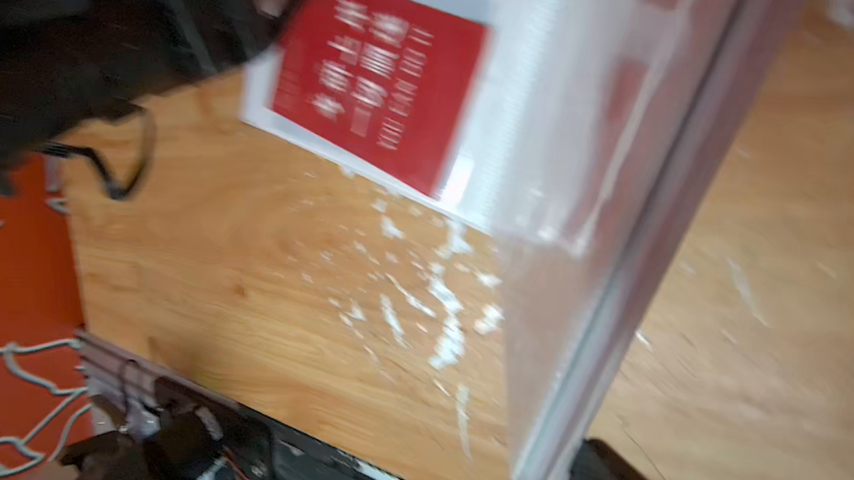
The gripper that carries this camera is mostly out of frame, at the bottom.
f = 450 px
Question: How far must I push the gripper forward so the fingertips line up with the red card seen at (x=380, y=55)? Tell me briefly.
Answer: Roughly 227mm ahead of the tips.

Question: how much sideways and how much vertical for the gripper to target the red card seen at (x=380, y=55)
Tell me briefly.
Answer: Just 9mm right and 44mm up.

